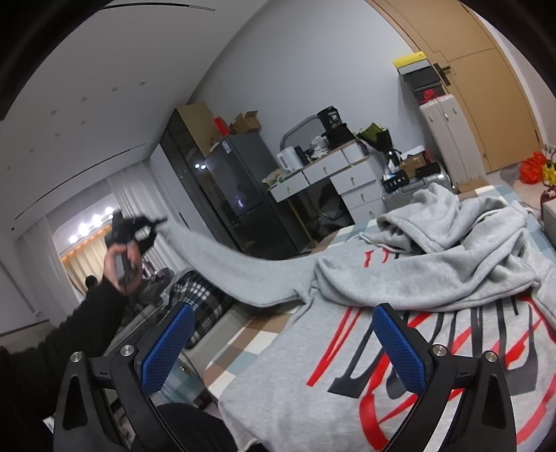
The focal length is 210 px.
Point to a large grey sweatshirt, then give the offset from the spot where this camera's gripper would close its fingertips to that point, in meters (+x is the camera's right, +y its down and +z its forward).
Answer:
(353, 359), offset (0.089, 0.122, 0.115)

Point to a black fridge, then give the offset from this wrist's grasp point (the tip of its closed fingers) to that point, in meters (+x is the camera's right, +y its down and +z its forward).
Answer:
(243, 204), offset (-0.444, -0.410, 2.018)

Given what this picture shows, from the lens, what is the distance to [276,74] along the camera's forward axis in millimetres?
1689

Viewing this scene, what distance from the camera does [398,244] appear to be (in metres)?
0.38

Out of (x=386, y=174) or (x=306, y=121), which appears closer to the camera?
(x=386, y=174)

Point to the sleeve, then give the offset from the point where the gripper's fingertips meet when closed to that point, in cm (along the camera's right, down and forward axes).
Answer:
(236, 267), offset (-12.0, 2.6, 36.6)

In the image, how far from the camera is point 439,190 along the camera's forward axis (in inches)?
16.40

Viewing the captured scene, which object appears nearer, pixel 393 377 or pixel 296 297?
pixel 393 377

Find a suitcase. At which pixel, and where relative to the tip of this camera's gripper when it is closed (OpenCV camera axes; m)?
(448,138), offset (1.012, -0.675, 0.798)

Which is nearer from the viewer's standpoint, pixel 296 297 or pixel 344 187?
pixel 296 297

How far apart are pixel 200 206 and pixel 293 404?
2838mm

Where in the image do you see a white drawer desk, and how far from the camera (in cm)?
(340, 180), 151.7 cm

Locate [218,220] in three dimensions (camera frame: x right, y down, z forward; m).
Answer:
(-0.867, -0.270, 2.643)

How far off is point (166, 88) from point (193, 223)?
2.00 metres

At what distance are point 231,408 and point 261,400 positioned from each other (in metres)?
0.05

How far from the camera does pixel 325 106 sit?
1.67m

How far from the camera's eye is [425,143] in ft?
4.52

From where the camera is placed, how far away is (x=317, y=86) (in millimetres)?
1590

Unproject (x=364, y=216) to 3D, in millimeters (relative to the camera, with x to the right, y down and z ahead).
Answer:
(603, -191, 1560)

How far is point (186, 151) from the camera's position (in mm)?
2309

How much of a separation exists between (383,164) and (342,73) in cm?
92.0

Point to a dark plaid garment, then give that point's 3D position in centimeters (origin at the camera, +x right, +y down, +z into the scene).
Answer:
[198,298], at (-19.8, 13.0, 44.2)

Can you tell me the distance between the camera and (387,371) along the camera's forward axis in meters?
0.20
